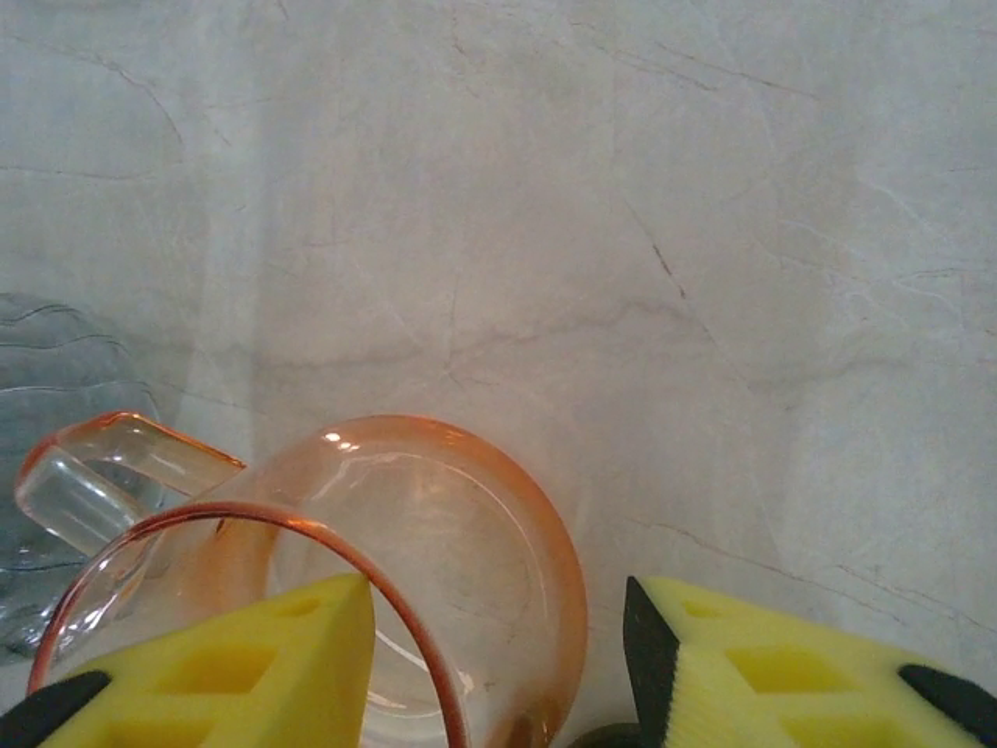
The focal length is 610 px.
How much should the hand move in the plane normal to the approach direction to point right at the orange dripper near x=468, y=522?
0.8 cm left / 4.3 cm down
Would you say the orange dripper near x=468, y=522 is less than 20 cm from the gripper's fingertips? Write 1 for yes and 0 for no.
1
